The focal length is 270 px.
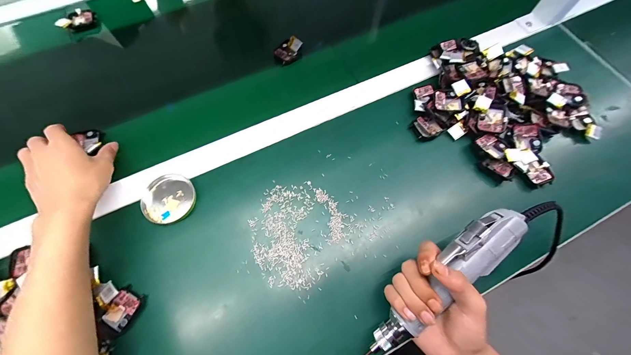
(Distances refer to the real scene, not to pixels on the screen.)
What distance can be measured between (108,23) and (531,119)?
0.88m

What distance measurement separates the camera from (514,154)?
1.221ft

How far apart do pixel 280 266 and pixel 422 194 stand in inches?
8.45

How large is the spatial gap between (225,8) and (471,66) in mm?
849

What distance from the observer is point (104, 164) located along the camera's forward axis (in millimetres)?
335

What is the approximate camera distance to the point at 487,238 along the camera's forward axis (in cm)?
25.7

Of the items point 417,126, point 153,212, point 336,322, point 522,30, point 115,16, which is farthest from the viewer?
point 115,16

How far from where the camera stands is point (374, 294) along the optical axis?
0.32 meters

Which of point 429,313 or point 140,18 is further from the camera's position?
point 140,18

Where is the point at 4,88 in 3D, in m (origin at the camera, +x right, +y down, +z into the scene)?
(-1.025, -0.292, 0.882)

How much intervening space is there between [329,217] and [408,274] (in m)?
0.12

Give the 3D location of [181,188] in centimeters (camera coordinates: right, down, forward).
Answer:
(-18.1, 1.5, 36.2)

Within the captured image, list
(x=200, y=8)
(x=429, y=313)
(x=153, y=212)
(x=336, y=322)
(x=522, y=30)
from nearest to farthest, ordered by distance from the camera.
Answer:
1. (x=429, y=313)
2. (x=336, y=322)
3. (x=153, y=212)
4. (x=522, y=30)
5. (x=200, y=8)

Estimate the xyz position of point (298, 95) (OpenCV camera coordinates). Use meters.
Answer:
(-0.043, -0.206, 0.676)

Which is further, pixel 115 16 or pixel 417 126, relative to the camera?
pixel 115 16

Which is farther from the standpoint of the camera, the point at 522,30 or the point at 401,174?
the point at 522,30

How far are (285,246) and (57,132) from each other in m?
0.31

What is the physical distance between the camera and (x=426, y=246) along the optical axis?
27.2 centimetres

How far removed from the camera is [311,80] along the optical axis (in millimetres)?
638

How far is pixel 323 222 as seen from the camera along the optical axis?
1.148 feet

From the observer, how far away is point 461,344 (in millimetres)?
256

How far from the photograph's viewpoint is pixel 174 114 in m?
0.72

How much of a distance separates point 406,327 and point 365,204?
149 mm
